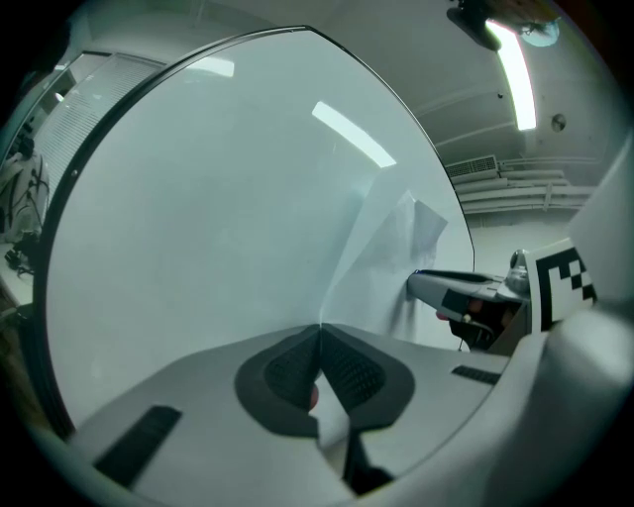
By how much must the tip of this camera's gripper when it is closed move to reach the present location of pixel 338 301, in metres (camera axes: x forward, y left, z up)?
(0.003, -0.008, 0.014)

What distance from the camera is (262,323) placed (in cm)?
8.4

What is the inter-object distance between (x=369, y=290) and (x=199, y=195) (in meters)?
0.145

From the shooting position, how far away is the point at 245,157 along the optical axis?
0.081m

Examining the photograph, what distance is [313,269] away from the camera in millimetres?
103

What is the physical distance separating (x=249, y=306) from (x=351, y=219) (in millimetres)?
100

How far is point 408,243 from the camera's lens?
16.5 cm

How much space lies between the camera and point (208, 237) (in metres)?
0.071

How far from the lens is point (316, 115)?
0.364 ft

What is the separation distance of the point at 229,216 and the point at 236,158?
38mm

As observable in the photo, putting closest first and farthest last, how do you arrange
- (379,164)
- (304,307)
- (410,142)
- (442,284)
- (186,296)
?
(186,296)
(304,307)
(442,284)
(379,164)
(410,142)

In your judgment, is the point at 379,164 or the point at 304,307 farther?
the point at 379,164

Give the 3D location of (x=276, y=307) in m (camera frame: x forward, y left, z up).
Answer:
(0.090, 0.026, -0.035)

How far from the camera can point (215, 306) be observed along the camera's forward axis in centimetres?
7.2

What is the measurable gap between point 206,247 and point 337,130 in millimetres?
151

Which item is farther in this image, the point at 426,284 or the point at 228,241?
the point at 426,284

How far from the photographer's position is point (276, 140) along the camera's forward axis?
9.2 centimetres

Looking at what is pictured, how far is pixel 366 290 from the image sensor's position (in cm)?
12.8

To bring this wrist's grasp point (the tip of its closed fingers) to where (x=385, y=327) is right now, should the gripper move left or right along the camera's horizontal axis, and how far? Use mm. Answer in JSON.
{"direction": "right", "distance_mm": 66}

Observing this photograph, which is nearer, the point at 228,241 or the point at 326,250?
the point at 228,241

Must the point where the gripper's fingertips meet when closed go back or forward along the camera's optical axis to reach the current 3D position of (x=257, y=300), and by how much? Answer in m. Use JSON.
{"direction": "back", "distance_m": 0.026}

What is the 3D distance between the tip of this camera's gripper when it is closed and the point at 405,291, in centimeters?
11.3

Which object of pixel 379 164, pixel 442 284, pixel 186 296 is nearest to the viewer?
pixel 186 296

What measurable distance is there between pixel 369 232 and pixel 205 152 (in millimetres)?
139

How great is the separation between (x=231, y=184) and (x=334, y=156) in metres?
0.089

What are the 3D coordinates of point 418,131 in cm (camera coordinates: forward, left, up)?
(25.9, -24.1, 29.0)

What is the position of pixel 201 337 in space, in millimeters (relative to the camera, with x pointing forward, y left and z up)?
(66, 67, -49)
